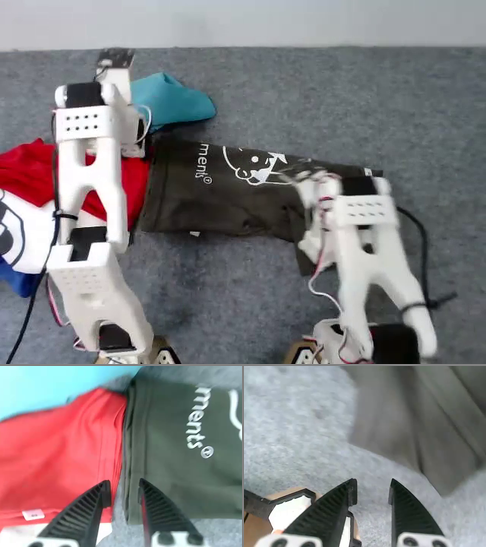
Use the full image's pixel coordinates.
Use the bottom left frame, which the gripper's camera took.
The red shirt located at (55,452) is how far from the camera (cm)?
19.7
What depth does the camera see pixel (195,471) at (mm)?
212
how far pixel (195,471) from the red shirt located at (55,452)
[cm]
16.5
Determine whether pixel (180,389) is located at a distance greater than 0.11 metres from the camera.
yep
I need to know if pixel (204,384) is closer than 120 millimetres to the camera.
nope
